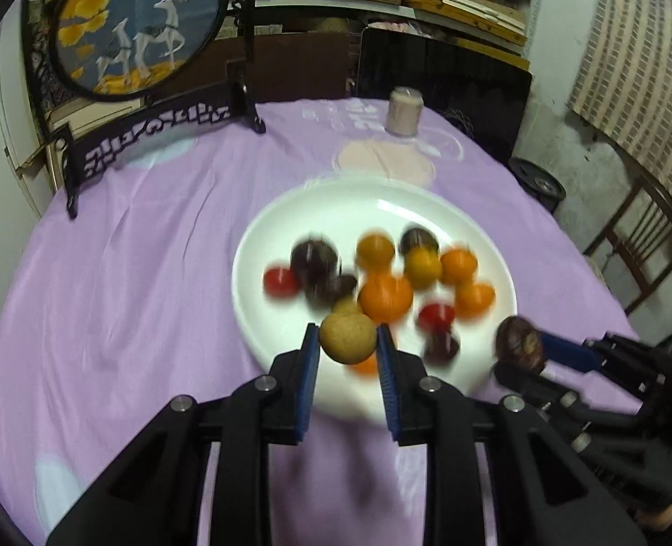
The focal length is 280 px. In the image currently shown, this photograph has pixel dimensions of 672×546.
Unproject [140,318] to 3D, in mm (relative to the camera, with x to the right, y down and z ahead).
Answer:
(-180, 44, 210)

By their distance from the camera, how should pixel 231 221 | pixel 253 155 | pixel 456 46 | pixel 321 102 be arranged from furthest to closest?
pixel 456 46 > pixel 321 102 > pixel 253 155 > pixel 231 221

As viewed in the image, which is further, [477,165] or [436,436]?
[477,165]

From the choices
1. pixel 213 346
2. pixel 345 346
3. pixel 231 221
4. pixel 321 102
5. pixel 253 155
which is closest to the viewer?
pixel 345 346

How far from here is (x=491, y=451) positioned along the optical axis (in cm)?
6.1

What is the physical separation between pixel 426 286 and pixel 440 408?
0.183 meters

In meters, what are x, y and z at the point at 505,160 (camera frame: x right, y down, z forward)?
(0.977, -0.644, 1.313)

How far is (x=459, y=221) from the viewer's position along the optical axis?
0.289 m

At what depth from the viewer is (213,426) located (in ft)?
0.221

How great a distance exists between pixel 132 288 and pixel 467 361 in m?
0.317

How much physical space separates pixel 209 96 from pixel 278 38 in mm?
709

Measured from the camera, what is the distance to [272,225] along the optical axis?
26.4cm

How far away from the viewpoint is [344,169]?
1.256 feet

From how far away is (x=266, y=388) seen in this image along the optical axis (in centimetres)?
7.8

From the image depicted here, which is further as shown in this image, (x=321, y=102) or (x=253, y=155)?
(x=321, y=102)

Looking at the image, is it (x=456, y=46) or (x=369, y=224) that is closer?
(x=369, y=224)

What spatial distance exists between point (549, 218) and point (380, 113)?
0.416 metres

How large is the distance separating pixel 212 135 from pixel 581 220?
1.615m

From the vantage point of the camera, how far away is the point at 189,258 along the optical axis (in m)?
0.259

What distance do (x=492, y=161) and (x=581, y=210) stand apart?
1124 millimetres

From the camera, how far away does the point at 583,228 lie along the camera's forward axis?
40.12 inches

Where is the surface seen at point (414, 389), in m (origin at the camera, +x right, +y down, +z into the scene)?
(0.024, 0.036, 0.079)

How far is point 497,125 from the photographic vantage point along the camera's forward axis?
1155 mm
